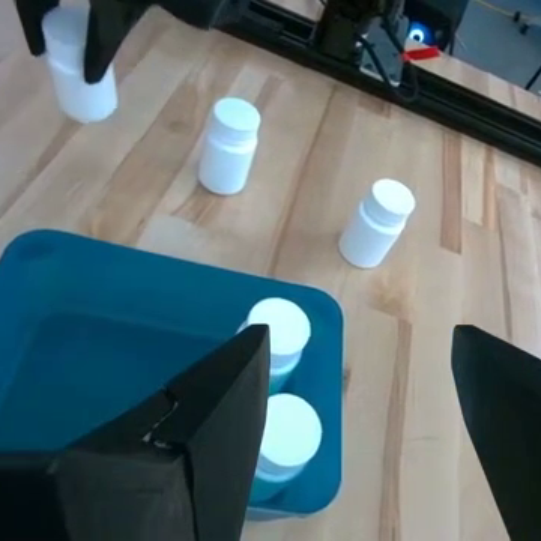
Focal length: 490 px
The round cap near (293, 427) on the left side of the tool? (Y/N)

Y

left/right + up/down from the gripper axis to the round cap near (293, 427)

left by 27 mm and down by 102 mm

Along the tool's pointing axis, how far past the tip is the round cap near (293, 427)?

101 mm

